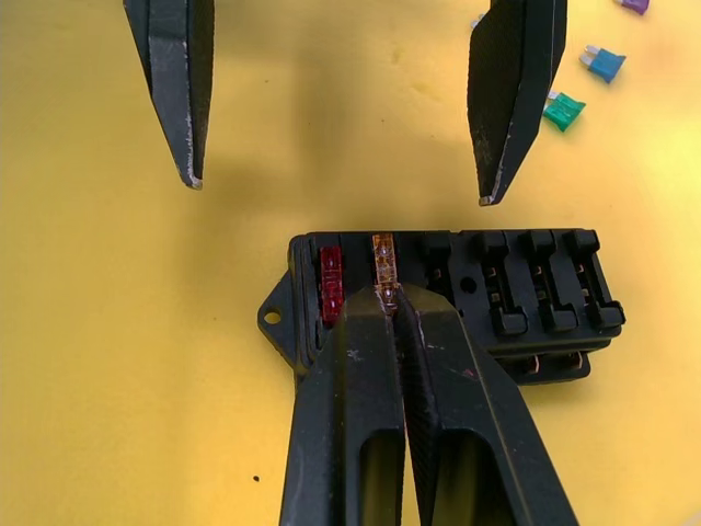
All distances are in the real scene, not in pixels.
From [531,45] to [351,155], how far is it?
0.073 meters

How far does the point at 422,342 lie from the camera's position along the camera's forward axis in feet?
0.233

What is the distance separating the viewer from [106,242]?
0.128 metres

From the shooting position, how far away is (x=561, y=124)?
0.182 metres

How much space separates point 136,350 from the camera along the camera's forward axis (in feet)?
0.388

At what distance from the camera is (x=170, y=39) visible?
0.088 meters

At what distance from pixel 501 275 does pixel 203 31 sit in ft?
0.338

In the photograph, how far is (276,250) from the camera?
0.137 meters

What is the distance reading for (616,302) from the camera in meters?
0.128

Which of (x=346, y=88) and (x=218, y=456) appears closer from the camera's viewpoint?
(x=218, y=456)

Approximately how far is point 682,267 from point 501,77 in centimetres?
11.8

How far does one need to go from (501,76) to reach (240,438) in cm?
11.6

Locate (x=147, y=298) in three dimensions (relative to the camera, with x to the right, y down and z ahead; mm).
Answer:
(-59, 11, 124)

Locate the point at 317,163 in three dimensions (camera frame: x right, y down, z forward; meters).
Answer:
(-0.012, -0.034, 0.154)

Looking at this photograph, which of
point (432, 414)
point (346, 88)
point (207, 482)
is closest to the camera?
point (432, 414)

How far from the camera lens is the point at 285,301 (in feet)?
0.412

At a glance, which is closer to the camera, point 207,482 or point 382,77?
point 207,482

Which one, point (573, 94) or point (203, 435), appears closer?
point (203, 435)

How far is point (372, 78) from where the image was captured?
6.90 inches

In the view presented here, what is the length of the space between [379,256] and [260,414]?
54 mm

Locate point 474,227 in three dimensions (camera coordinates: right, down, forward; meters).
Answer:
(0.045, -0.012, 0.156)

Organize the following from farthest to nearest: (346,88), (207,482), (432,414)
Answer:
1. (346,88)
2. (207,482)
3. (432,414)

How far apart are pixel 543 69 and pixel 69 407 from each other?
145 millimetres
